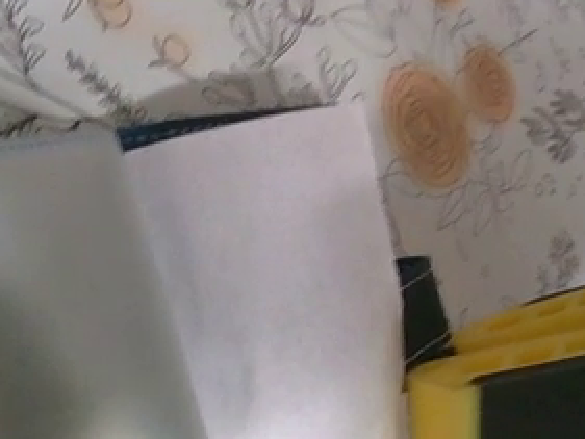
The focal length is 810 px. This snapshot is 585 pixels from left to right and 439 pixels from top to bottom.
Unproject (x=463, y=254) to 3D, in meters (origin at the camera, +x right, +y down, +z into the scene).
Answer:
(0.050, 0.010, 0.241)

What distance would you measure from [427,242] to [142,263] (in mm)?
117

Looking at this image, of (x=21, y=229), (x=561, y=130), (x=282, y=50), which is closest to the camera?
(x=21, y=229)

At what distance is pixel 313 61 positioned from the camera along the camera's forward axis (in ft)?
0.702

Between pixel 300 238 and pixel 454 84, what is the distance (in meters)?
0.111

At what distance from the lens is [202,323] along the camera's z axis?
156 mm

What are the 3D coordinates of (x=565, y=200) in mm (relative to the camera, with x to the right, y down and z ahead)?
(96, -6, 289)

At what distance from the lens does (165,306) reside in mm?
136

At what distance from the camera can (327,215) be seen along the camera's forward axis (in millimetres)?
174

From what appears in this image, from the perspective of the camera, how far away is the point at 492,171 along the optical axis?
261 millimetres

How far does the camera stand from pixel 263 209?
16.3 centimetres

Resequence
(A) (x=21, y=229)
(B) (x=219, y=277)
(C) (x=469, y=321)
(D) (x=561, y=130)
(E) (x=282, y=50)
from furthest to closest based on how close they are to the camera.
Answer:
(D) (x=561, y=130) > (C) (x=469, y=321) > (E) (x=282, y=50) > (B) (x=219, y=277) > (A) (x=21, y=229)

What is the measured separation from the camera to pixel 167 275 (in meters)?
0.152

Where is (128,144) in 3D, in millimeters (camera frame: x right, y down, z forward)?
(-32, -15, 157)

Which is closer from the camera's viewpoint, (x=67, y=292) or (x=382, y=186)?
(x=67, y=292)

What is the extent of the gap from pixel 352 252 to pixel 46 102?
7.1cm

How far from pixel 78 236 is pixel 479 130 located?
0.167 metres

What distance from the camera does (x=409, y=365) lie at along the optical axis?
197mm

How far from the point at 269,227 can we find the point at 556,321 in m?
0.075

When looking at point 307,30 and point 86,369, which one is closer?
point 86,369

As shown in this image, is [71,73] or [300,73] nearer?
[71,73]

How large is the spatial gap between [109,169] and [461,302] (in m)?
0.136

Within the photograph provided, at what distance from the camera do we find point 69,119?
161 mm
